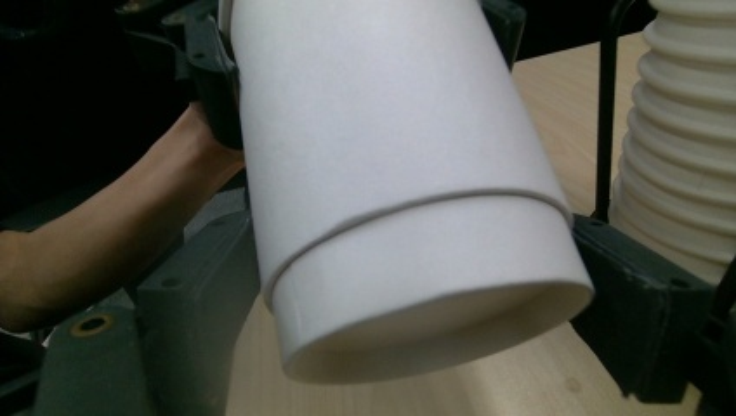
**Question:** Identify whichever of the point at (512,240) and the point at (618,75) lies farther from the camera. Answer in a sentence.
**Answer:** The point at (618,75) lies farther out.

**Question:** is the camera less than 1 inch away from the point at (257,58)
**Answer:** no

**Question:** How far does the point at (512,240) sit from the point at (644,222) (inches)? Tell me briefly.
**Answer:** Estimated: 5.3 inches.

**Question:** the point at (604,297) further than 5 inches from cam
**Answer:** no

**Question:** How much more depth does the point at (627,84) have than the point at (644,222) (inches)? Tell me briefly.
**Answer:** Around 8.2 inches deeper.

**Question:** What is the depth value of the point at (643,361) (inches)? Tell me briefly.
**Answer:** Somewhere near 2.6 inches.

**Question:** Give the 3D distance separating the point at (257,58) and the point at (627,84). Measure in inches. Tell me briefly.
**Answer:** About 16.2 inches.

